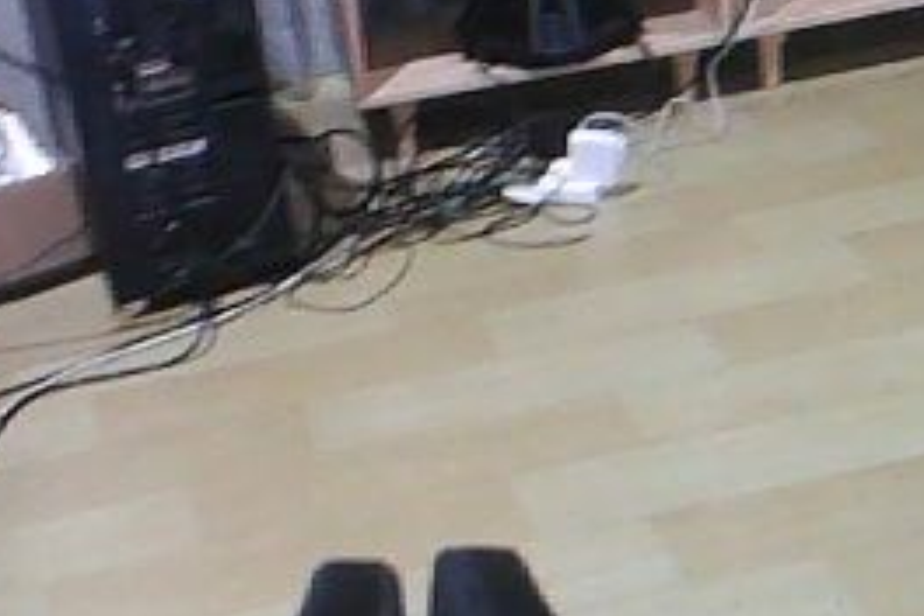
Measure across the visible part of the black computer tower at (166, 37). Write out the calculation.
Physical span ≈ 26.0 cm
Opposite edges: (47, 65), (255, 17)
Apparent span = sqrt((255 - 47)^2 + (65 - 17)^2) = 213 px
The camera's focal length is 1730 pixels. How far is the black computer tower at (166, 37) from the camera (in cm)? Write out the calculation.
Distance = focal length * physical span / apparent span = 1730 * 26.0 / 213 = 211.2 cm
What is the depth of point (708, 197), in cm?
237.0
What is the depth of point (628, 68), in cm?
271.9
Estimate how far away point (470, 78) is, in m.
2.574
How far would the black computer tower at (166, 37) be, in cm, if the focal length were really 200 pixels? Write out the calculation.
Distance = focal length * physical span / apparent span = 200 * 26.0 / 213 = 24.4 cm
